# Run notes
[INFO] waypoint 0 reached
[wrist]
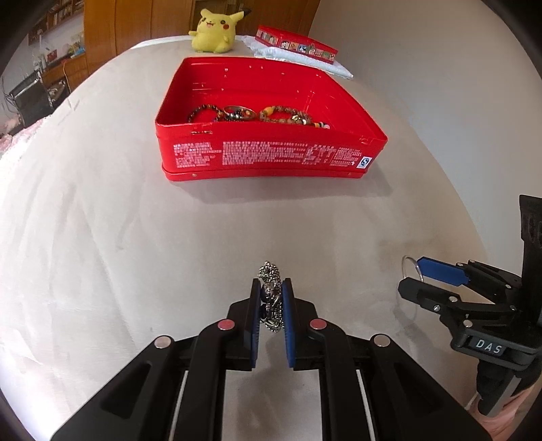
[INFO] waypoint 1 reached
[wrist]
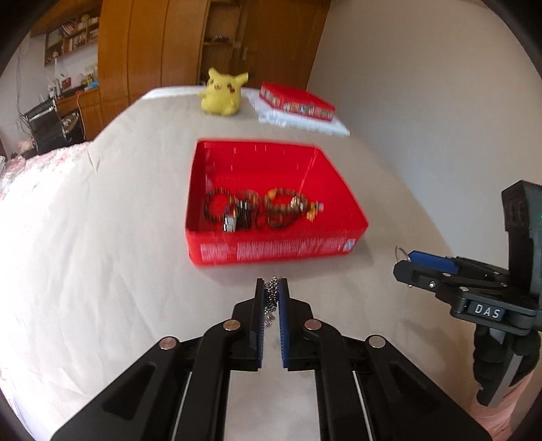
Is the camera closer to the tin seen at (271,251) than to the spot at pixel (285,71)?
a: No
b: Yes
b
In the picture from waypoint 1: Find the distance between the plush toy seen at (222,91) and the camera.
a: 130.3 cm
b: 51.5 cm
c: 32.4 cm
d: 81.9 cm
b
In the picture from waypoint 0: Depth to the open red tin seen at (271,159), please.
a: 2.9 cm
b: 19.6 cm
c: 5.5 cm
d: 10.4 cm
b
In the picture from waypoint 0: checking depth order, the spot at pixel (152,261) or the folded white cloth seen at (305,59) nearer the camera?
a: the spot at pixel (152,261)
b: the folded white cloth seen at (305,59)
a
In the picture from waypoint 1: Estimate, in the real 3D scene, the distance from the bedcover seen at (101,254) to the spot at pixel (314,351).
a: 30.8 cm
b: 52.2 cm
a
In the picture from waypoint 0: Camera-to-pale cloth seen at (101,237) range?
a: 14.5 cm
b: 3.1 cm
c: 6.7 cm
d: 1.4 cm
a
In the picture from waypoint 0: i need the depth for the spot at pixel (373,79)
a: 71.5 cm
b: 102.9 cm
b
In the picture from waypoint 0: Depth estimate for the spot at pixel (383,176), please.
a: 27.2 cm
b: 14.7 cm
a
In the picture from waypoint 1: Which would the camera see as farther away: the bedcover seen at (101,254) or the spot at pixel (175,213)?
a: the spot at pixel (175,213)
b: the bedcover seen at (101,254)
a
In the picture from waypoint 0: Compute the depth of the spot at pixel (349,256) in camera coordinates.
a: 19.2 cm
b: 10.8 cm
a
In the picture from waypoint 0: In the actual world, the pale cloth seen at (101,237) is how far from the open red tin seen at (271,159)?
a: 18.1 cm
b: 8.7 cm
a
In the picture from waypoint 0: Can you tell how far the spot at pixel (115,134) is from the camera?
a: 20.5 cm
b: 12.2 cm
a
